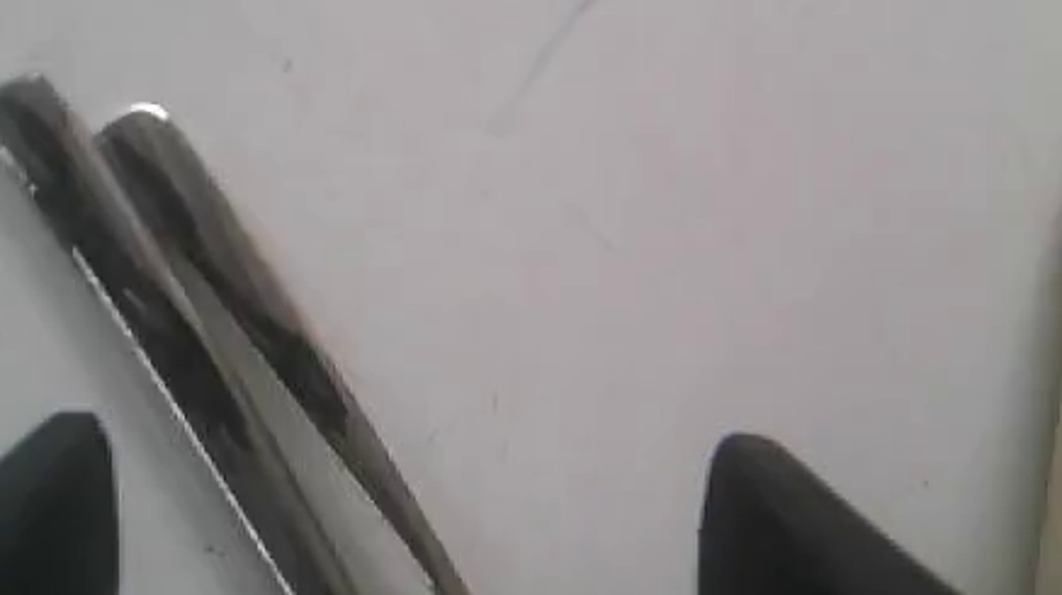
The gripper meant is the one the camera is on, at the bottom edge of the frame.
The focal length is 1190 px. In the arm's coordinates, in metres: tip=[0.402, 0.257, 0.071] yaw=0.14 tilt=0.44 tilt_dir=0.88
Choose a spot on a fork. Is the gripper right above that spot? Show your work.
Fork: at (392, 499)
Where the gripper would land: (296, 445)
Error right in the picture ≈ 0.017 m
Error up in the picture ≈ -0.010 m
Picture right, in the arm's axes = (cos(yaw), sin(yaw)) = (cos(0.14), sin(0.14)) = (0.990, 0.140)
Picture up, in the arm's axes = (-sin(yaw), cos(yaw)) = (-0.140, 0.990)
Move = error right * picture right + error up * picture up = 0.017 * (0.990, 0.140) + (-0.010) * (-0.140, 0.990) = (0.018, -0.008) m
New position = tip + move = (0.402, 0.257) + (0.018, -0.008) = (0.420, 0.249) m
Length of the move = sqrt(0.018^2 + (-0.008)^2) = 0.01970 m
Lined up (within 0.02 m)? 0.01970 < 0.02, so yes
